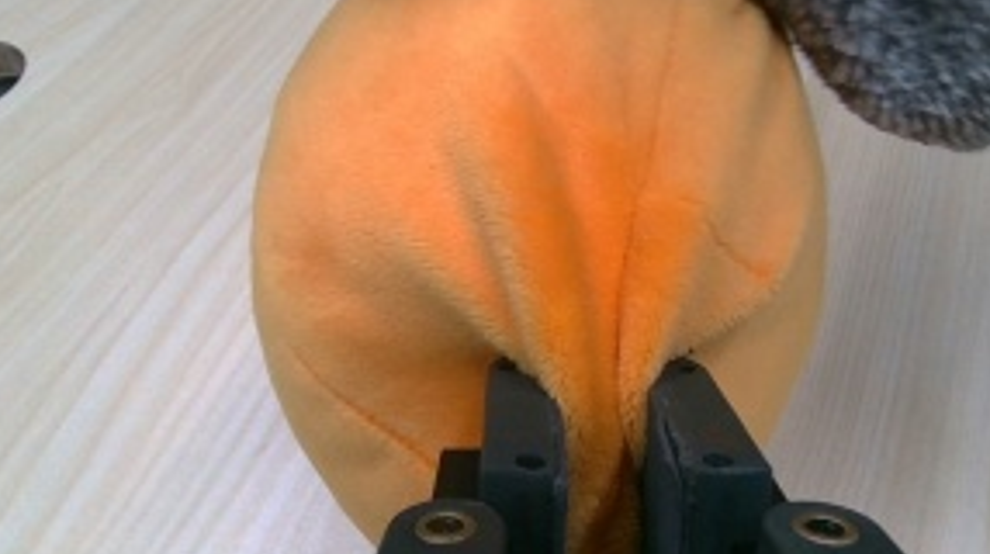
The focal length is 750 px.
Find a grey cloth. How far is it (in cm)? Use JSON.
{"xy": [936, 36], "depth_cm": 10.7}
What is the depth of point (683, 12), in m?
0.11
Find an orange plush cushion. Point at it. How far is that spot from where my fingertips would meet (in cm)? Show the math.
Where the fingertips would meet: pixel (590, 423), depth ≈ 11.4 cm
Orange plush cushion: pixel (538, 192), depth ≈ 8.7 cm
Ahead = object depth − fingertip depth = 8.7 − 11.4 = -2.7 cm
Right of the fingertips ≈ -0.8 cm
Down from the fingertips ≈ -2.8 cm
Total distance = √(ahead² + right² + down²) = √((-2.7)² + (-0.8)² + (-2.8)²) = 4.0 cm
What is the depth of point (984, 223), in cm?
25.0
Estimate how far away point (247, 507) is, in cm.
20.9
